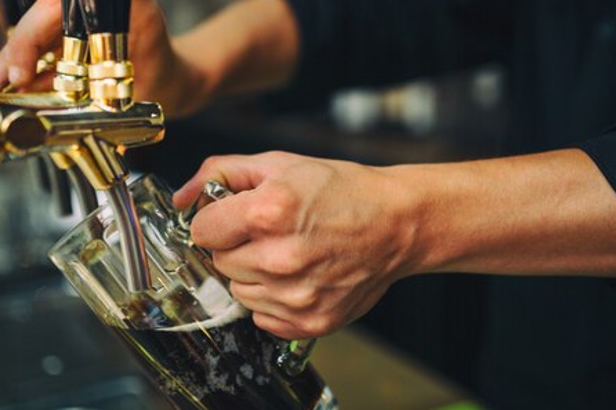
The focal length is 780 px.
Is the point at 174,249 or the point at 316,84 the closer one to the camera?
the point at 174,249

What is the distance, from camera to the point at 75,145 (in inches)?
18.4

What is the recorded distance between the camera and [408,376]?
3.93 ft

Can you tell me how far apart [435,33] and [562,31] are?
0.83ft

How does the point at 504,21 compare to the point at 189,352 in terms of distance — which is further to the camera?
the point at 504,21

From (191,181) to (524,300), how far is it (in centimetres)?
70

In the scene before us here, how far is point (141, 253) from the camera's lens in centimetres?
50

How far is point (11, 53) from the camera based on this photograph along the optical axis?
0.62 m

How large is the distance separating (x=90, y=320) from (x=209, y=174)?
3.59ft

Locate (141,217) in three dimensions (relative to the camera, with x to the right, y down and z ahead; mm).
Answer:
(-116, 9, 544)

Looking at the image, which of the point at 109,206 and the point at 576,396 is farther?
the point at 576,396

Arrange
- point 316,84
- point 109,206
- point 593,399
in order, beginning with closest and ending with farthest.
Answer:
point 109,206 < point 593,399 < point 316,84

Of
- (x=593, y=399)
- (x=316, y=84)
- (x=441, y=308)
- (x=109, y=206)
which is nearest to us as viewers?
(x=109, y=206)

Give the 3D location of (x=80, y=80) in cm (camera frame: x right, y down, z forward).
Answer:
(-15, -8, 50)

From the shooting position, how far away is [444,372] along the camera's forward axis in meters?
2.10

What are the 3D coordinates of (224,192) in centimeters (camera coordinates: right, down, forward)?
(-6, -1, 55)

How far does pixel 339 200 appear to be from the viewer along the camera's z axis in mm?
547

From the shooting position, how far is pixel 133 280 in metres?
0.51

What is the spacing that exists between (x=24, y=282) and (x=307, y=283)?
4.72 feet

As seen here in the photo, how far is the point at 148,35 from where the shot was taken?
0.75m

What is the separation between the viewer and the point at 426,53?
1.29m

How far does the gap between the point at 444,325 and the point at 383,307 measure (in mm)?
270

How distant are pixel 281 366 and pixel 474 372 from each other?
61.6 inches
